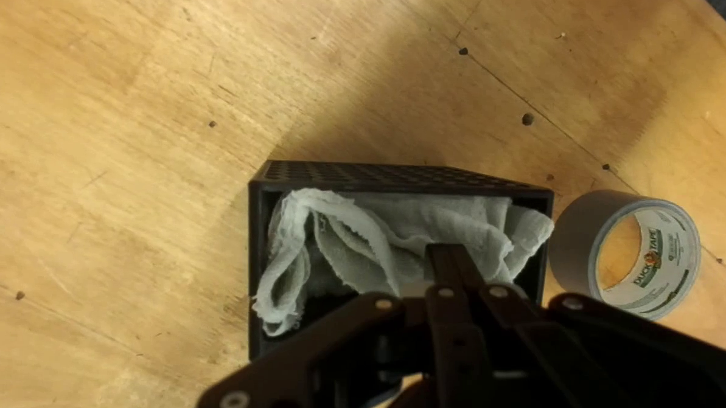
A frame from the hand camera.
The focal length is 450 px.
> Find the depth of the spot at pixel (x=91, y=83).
0.28 m.
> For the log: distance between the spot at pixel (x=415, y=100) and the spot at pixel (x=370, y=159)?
0.05 m.
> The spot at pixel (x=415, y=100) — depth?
0.31 m.
